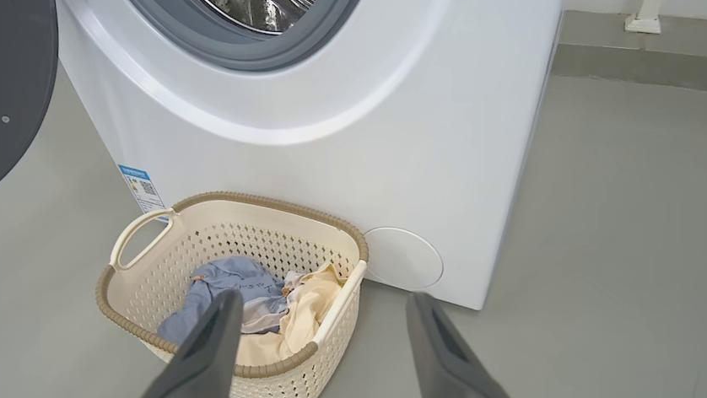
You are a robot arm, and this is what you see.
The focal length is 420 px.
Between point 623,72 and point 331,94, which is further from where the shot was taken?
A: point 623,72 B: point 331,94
A
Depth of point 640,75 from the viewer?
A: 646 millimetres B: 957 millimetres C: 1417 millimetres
B
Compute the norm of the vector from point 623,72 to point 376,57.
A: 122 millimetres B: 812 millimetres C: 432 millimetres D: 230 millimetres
B
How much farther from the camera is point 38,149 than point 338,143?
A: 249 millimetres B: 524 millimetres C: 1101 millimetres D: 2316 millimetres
B
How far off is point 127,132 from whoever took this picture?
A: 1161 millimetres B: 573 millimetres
B
